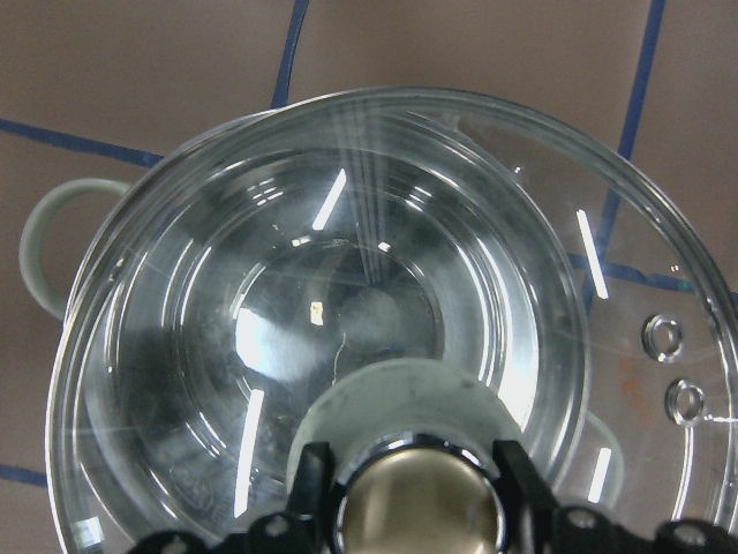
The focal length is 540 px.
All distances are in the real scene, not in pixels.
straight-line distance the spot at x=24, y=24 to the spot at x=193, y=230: 10.7 inches
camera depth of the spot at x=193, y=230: 8.1 inches
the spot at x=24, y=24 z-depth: 14.2 inches
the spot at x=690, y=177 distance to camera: 14.7 inches
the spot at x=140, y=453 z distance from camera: 8.3 inches
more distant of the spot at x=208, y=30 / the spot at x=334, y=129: the spot at x=208, y=30
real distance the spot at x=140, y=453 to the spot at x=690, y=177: 15.0 inches
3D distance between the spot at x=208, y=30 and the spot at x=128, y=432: 10.8 inches
